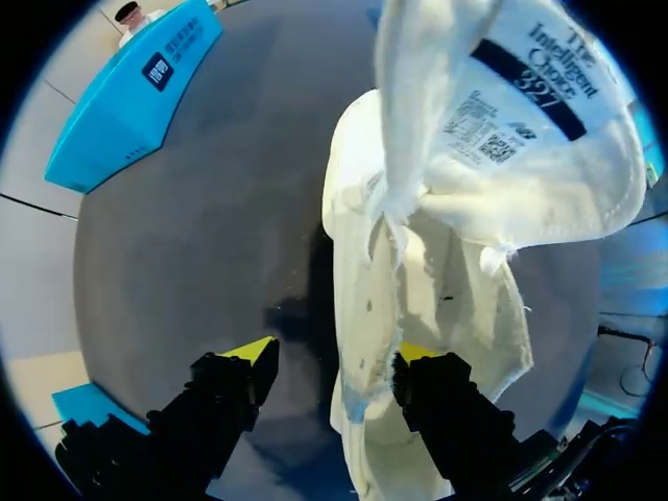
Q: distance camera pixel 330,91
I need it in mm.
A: 190 mm
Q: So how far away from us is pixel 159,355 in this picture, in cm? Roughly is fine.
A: 18 cm
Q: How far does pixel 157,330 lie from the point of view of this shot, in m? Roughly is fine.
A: 0.18 m
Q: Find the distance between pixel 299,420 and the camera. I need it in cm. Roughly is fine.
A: 16 cm
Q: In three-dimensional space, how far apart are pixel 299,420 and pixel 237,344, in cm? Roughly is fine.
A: 9 cm
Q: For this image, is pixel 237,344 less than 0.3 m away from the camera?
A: yes
